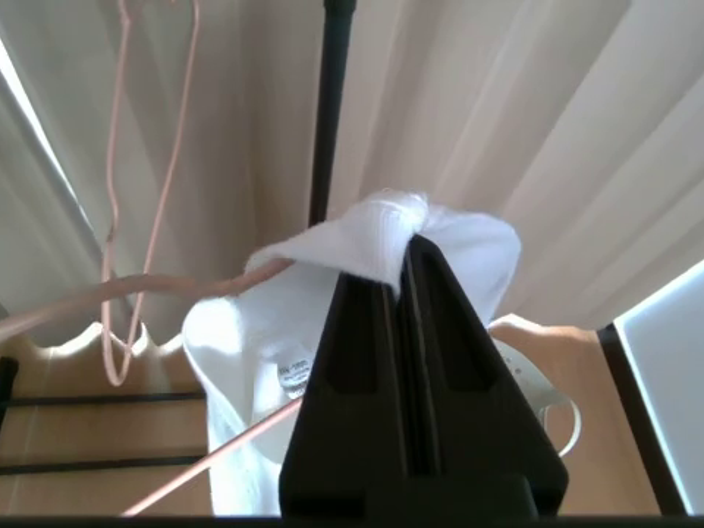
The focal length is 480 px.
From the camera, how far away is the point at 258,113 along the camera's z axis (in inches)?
29.13

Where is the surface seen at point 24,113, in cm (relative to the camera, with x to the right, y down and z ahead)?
(-47.6, -21.8, 69.0)

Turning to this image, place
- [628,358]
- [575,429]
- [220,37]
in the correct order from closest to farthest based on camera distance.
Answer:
1. [220,37]
2. [575,429]
3. [628,358]

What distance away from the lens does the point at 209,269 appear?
1061 mm

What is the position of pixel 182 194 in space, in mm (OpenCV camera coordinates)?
(-300, -124, 848)

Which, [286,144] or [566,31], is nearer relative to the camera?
[566,31]

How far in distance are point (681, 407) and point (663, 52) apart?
3.439 ft

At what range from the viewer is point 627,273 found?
1254mm

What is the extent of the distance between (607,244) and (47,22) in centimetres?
114.5

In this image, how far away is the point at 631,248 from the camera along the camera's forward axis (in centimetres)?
113.7

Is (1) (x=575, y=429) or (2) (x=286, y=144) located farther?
(1) (x=575, y=429)

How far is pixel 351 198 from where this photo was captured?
96.3 cm

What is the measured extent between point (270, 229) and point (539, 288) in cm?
77.1

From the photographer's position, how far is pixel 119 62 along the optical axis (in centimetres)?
63.5

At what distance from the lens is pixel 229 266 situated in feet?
3.557

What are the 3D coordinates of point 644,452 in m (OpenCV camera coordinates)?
(0.877, 0.565, 1.403)

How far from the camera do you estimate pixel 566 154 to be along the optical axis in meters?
0.834

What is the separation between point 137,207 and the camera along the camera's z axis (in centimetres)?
89.5

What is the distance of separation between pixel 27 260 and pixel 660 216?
1373mm

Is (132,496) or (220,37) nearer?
(220,37)

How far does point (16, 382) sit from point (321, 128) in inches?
51.21

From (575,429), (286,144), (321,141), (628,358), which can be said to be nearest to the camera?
(321,141)

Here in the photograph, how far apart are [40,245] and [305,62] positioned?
0.734 m
